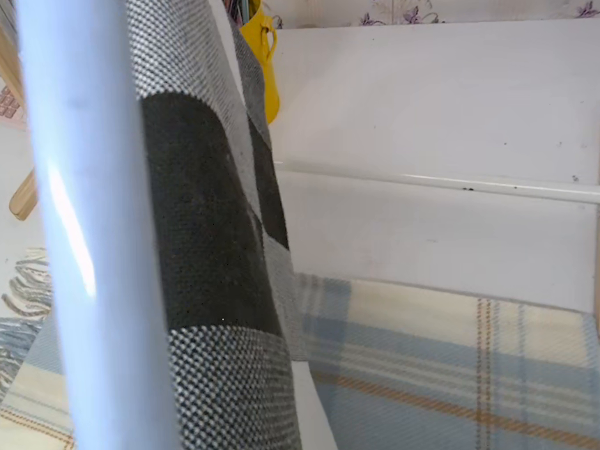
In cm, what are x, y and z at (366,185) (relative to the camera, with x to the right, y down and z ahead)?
(5.8, -3.3, 48.2)

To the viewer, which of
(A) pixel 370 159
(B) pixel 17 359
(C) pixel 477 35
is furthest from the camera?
(C) pixel 477 35

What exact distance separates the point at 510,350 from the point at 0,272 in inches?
19.66

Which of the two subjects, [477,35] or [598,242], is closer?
[598,242]

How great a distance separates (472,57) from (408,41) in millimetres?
77

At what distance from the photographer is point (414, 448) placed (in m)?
0.321

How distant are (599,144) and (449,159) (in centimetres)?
11.6

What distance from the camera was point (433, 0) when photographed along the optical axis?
2.096 feet

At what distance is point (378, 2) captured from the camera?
25.75 inches

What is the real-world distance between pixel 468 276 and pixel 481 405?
0.106m

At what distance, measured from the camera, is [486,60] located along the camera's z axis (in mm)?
567

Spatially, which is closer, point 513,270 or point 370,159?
point 513,270

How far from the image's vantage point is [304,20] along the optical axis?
2.266ft

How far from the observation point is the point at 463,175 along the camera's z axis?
47.3cm

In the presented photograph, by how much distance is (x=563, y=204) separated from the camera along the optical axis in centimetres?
44.3

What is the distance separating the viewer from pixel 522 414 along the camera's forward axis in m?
0.330

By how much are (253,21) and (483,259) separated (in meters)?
0.291

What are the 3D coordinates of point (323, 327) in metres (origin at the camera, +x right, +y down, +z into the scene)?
(0.016, 0.077, 0.378)

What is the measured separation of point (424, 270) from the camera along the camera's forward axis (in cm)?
41.9

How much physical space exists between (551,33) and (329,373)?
428mm

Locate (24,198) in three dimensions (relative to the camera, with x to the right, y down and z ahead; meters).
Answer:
(-0.340, -0.032, 0.528)

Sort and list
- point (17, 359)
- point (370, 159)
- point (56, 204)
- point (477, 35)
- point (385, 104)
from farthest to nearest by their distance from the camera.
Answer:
point (477, 35) → point (385, 104) → point (370, 159) → point (17, 359) → point (56, 204)
